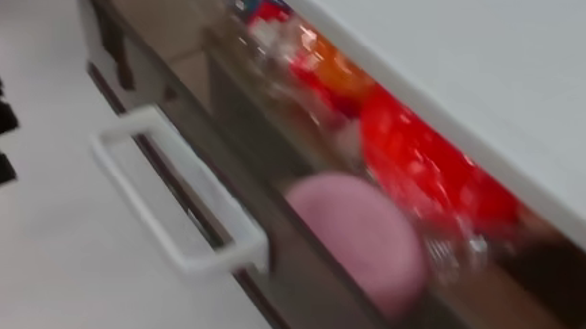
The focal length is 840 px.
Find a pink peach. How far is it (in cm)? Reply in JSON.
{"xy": [363, 241], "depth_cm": 34.6}
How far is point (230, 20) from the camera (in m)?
0.471
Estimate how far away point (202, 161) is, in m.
0.369
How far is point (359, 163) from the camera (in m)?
0.402
